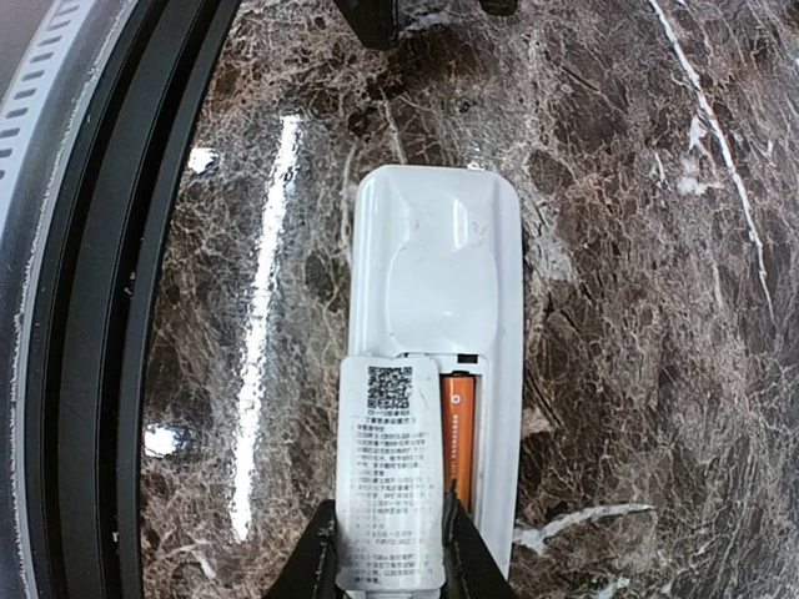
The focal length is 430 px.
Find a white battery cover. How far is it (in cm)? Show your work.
Location: (390, 474)
Edge pixels: (336, 475), (443, 473)
Size in the image = sqrt((443 - 336)**2 + (475 - 473)**2) = 107 px
Actual size ~ 2.3 cm
Distance = focal length * actual size / size in the image = 430 * 2.3 / 107 = 9.2 cm
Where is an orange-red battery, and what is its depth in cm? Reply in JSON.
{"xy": [456, 431], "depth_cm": 10.6}
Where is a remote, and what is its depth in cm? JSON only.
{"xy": [437, 250], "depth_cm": 11.1}
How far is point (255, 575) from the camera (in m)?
0.117
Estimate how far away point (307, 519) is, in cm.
12.1
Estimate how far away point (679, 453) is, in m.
0.124
